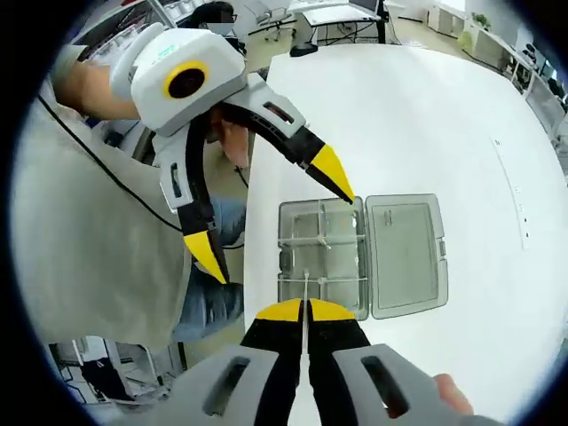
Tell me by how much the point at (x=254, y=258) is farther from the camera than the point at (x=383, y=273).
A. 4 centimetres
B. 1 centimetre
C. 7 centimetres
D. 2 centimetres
C
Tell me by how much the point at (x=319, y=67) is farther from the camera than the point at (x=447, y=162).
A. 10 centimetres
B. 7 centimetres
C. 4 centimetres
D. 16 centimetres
D
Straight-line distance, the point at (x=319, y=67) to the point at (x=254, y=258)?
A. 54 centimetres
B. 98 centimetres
A
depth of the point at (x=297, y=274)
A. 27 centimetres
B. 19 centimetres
A
